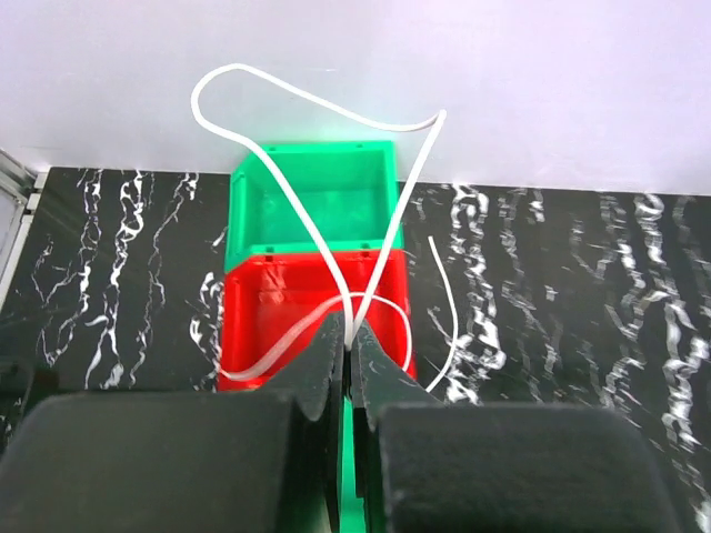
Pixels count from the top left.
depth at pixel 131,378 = 439 mm
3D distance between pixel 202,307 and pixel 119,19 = 270 mm
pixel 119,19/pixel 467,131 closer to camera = pixel 119,19
